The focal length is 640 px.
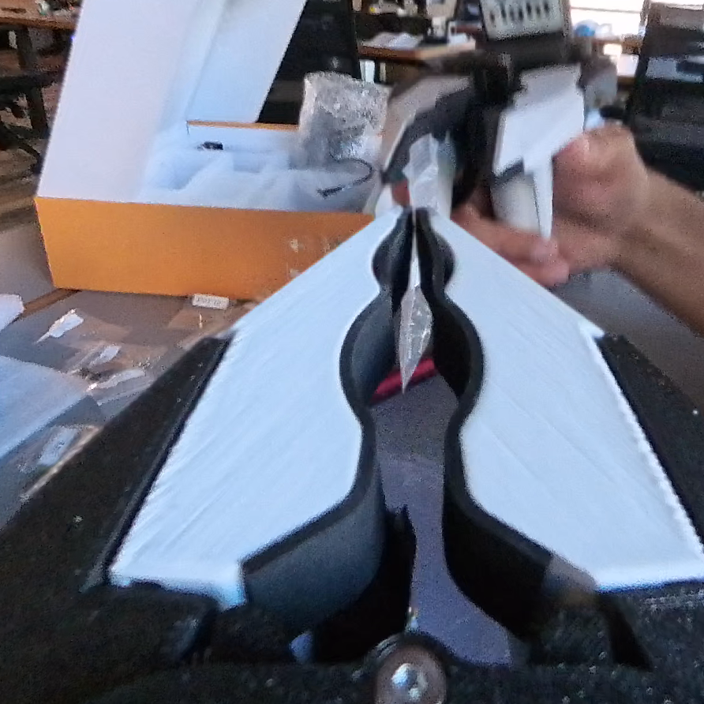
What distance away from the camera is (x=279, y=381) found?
0.293ft

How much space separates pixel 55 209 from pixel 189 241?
11.3 cm

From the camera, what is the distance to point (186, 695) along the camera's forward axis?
0.056 meters

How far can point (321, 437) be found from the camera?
81mm

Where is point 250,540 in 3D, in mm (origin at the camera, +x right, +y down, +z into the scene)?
(-10, 19, 71)

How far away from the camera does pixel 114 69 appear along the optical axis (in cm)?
48.3

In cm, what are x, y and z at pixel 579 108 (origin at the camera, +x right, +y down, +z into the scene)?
(8.5, -9.1, 21.7)

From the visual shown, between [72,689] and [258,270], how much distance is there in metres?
0.507

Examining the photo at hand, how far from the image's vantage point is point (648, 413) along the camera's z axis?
0.080 metres

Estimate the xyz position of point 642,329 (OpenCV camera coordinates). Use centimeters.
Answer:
(25.5, -2.3, 52.9)

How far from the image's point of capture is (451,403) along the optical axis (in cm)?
44.4

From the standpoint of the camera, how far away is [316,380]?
0.089m

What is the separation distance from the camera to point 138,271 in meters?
0.573

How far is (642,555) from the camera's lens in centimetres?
6.6
